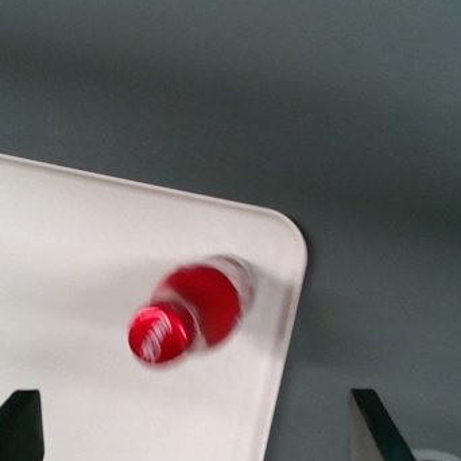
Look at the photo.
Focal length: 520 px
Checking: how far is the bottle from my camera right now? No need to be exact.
283 mm.

